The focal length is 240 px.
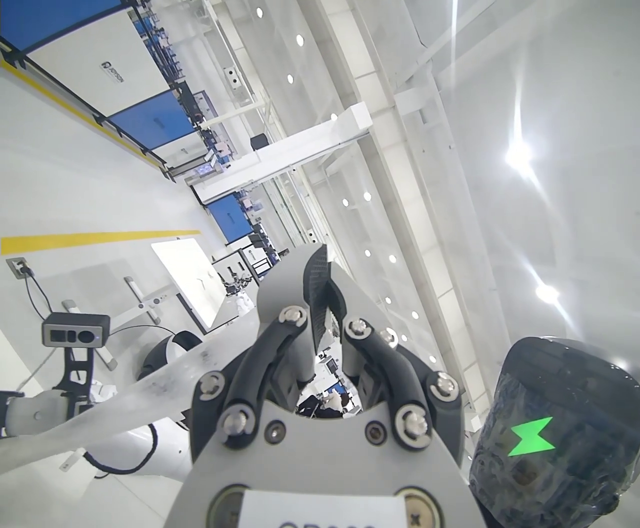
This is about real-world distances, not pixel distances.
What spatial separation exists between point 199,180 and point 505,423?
8.056m

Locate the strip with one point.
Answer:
(130, 395)

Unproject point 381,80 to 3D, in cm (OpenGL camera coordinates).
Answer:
(172.4, 587.7, -742.3)

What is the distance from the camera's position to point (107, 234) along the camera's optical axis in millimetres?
2058

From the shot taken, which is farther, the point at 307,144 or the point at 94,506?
the point at 307,144

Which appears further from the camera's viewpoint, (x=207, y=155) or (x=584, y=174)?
(x=207, y=155)

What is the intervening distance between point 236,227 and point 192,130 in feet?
11.824

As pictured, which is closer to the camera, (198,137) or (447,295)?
(198,137)

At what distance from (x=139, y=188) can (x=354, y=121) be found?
6.236 meters

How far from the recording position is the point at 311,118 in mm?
8993

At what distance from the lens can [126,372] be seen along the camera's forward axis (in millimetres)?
1505

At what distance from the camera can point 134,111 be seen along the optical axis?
10.135ft

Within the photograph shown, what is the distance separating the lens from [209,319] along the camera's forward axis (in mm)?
1513

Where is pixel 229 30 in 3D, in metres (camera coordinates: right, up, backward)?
(-3.269, 7.756, -7.431)

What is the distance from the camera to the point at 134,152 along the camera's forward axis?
377.0 cm

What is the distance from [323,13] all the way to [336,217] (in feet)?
22.480

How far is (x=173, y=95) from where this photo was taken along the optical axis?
3161 millimetres

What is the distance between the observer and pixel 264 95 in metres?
8.242
